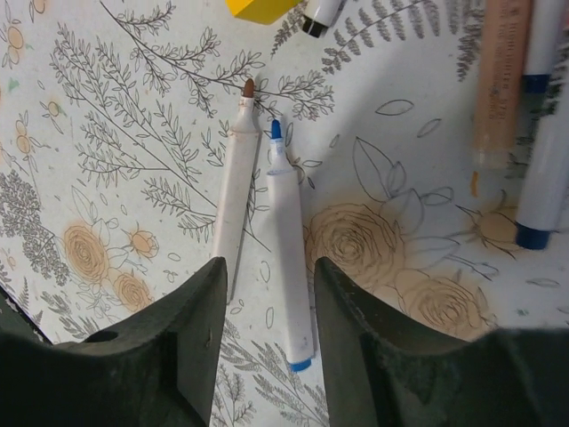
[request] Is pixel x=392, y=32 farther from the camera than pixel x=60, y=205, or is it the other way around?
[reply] Pixel x=60, y=205 is more distant.
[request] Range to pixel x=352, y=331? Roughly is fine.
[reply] Around 8 cm.
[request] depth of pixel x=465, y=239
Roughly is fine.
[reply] Depth: 14 cm.
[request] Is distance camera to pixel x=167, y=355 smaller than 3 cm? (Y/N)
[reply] N
